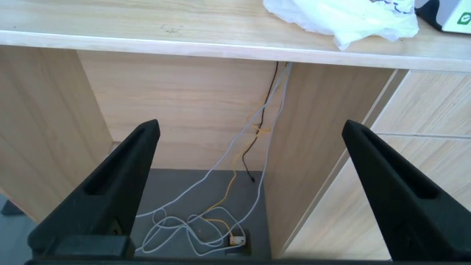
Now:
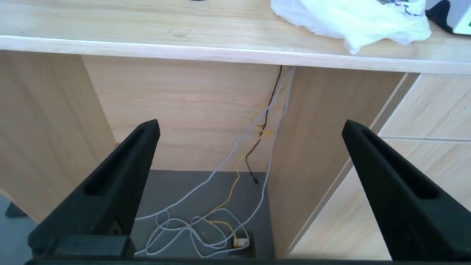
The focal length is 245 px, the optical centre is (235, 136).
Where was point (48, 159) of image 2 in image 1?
[44, 156]
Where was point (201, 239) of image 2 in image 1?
[197, 237]
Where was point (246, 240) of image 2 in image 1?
[243, 238]
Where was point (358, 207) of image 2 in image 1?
[352, 204]
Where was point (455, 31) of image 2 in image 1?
[444, 29]
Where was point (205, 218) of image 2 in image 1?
[202, 216]
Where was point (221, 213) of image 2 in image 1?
[218, 212]
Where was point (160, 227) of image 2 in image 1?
[157, 225]
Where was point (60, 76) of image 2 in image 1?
[57, 73]
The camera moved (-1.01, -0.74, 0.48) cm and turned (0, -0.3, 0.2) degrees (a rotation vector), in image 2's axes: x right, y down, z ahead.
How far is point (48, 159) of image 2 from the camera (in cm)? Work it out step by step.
In image 1: (44, 156)
Lens distortion: small
Corrected for the turn = (44, 156) rotated by (0, 0.3, -0.2) degrees = (46, 157)
Disparity in x = 46 − 48 = -2 px, too small to triangulate
Estimated depth ≈ 69.0 cm
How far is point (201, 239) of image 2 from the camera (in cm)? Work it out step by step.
In image 1: (197, 237)
Lens distortion: small
Corrected for the turn = (197, 237) rotated by (0, 0.3, -0.2) degrees = (199, 237)
Disparity in x = 199 − 201 = -2 px, too small to triangulate
Estimated depth ≈ 108.2 cm
